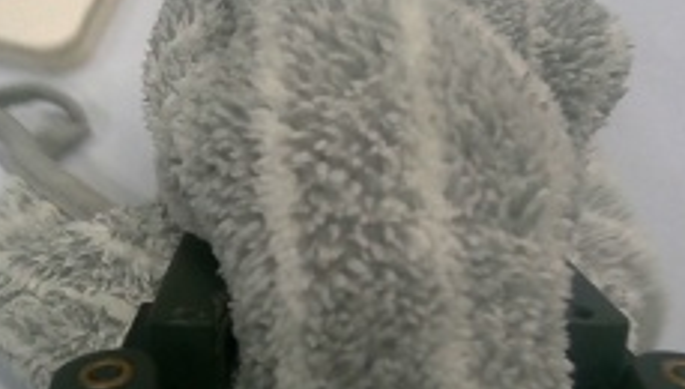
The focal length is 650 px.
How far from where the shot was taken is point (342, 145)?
0.233 feet

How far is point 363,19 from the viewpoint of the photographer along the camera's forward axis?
77 mm

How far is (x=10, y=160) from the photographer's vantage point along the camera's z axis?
16.9 cm

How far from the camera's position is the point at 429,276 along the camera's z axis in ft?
0.220

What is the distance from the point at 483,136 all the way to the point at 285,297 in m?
0.029

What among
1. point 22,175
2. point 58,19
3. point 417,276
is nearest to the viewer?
point 417,276

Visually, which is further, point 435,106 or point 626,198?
point 626,198

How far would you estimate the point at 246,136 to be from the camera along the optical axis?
0.073m

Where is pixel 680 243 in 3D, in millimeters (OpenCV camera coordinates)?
(81, 12, 161)

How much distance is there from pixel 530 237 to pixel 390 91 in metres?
0.022

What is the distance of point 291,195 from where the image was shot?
0.070 m

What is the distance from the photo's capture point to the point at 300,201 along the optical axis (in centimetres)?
6.9

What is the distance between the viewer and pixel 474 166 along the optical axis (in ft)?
0.241

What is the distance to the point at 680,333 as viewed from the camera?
15.1 cm

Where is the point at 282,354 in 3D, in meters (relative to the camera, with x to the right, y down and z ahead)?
(-0.006, 0.016, 0.065)

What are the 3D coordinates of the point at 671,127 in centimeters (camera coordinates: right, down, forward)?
(8.4, -1.7, 17.4)

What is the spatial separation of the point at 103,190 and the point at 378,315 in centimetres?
12.3

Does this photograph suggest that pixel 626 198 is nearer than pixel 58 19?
Yes

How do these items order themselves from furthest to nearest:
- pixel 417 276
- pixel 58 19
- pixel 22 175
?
pixel 58 19, pixel 22 175, pixel 417 276

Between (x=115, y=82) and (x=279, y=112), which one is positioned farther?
(x=115, y=82)
